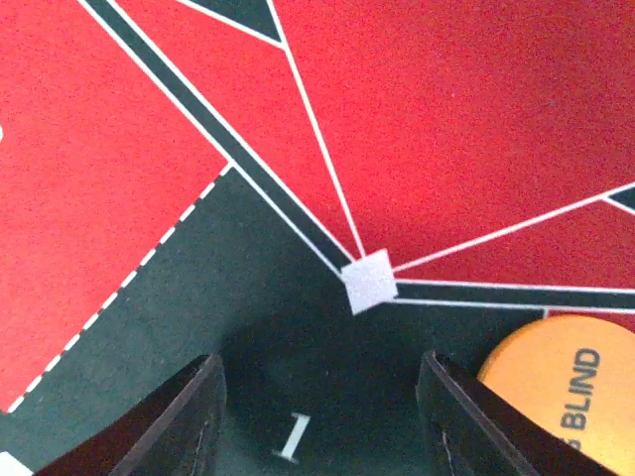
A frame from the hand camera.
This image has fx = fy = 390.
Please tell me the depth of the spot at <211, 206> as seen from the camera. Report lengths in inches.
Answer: 3.8 in.
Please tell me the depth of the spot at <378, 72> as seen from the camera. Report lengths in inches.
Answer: 3.7 in.
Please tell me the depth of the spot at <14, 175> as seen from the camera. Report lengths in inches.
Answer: 3.8 in.
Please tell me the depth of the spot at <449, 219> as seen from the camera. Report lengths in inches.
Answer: 3.8 in.
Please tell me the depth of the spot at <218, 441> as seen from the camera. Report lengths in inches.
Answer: 4.0 in.
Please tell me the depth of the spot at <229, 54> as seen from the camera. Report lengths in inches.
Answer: 3.7 in.
